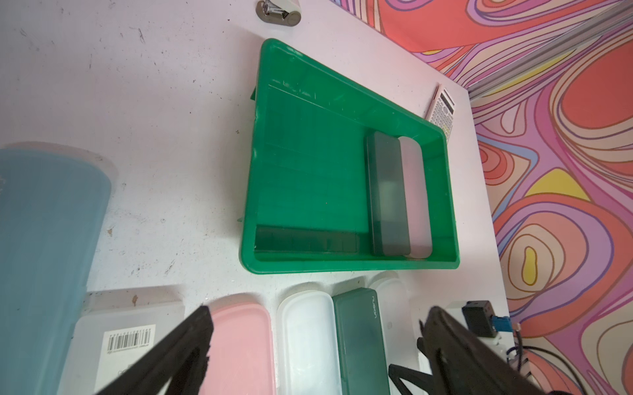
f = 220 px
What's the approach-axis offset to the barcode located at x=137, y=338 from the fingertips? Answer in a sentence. In the gripper's forward direction, the gap from the tips to the barcode located at x=137, y=338 measures 0.048 meters.
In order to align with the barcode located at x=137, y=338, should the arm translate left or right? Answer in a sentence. Relative to the gripper, the barcode located at x=137, y=338 is on the left.
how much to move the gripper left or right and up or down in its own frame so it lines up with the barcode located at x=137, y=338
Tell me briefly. Go 0.147 meters to the left and 0.091 meters down.
